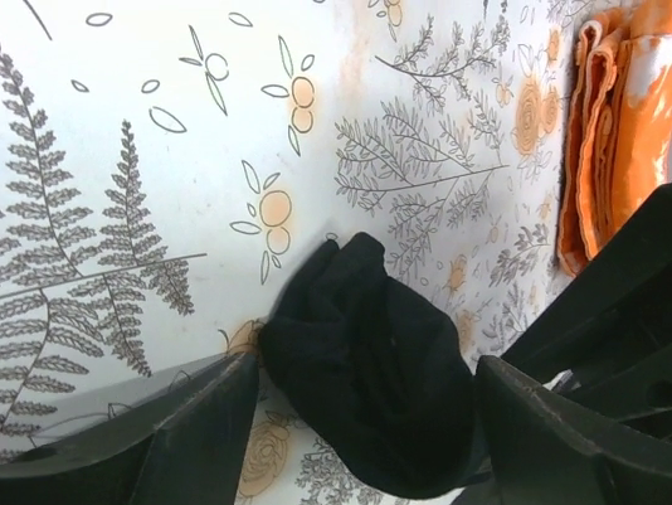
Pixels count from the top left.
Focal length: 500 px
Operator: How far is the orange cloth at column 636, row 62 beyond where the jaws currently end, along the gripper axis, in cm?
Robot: I'd say 25.8 cm.
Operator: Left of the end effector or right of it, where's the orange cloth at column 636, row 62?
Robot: Right!
